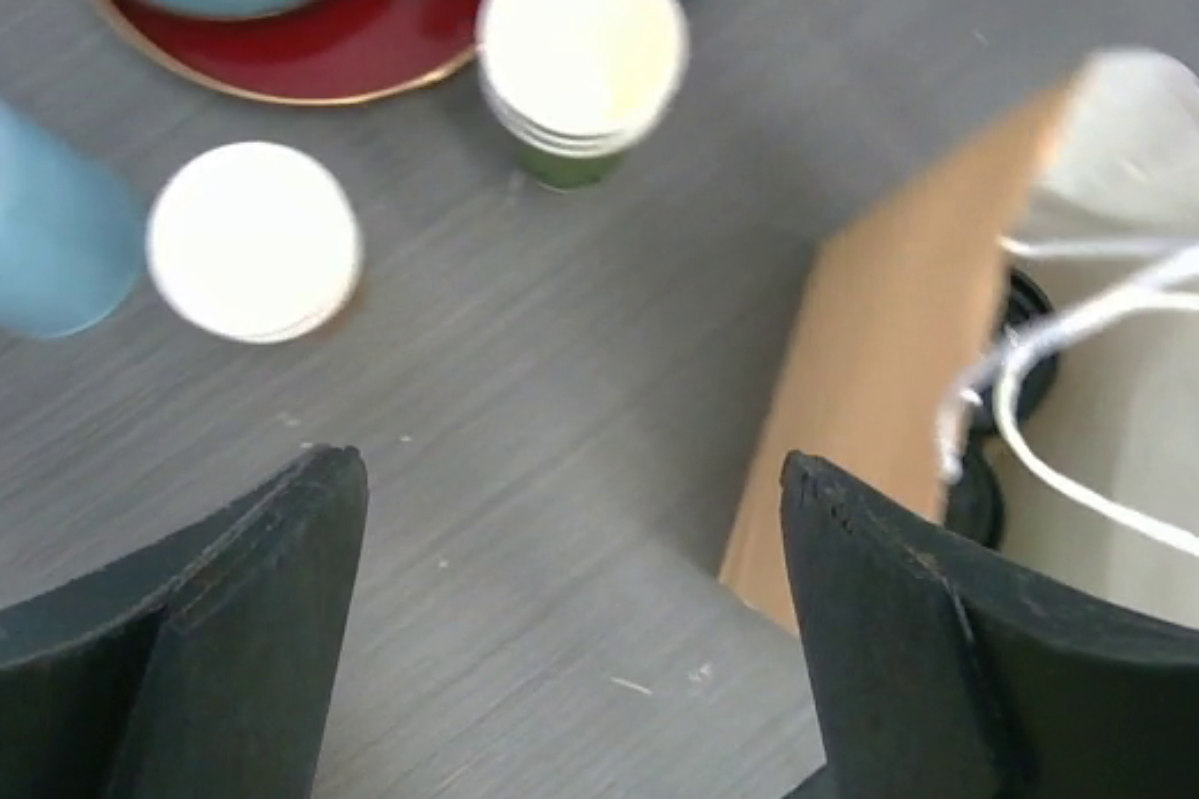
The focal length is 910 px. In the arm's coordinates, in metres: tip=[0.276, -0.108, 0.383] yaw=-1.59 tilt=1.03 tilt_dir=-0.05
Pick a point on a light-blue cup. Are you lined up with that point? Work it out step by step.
Light-blue cup: at (40, 256)
Spot straight below the gripper: (545, 482)
Error right in the image: about -0.235 m
Error up in the image: about 0.104 m
Image right, in the arm's axes = (cos(yaw), sin(yaw)) = (cos(-1.59), sin(-1.59)) = (-0.019, -1.000)
Image up, in the arm's axes = (-sin(yaw), cos(yaw)) = (1.000, -0.019)
Move = error right * image right + error up * image up = -0.235 * (-0.019, -1.000) + 0.104 * (1.000, -0.019) = (0.108, 0.233) m
Goal = tip + move = (0.276, -0.108) + (0.108, 0.233) = (0.384, 0.125) m
Length of the move = sqrt(0.108^2 + 0.233^2) = 0.257 m
Lined up (within 0.02 m)? 0.257 >= 0.02, so no
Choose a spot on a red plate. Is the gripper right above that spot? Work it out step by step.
Red plate: at (391, 35)
Spot straight below the gripper: (545, 482)
Error right in the image: about -0.092 m
Error up in the image: about 0.261 m
Image right, in the arm's axes = (cos(yaw), sin(yaw)) = (cos(-1.59), sin(-1.59)) = (-0.019, -1.000)
Image up, in the arm's axes = (-sin(yaw), cos(yaw)) = (1.000, -0.019)
Move = error right * image right + error up * image up = -0.092 * (-0.019, -1.000) + 0.261 * (1.000, -0.019) = (0.263, 0.087) m
Goal = tip + move = (0.276, -0.108) + (0.263, 0.087) = (0.539, -0.021) m
Length of the move = sqrt(0.263^2 + 0.087^2) = 0.277 m
Lined up (within 0.02 m)? 0.277 >= 0.02, so no
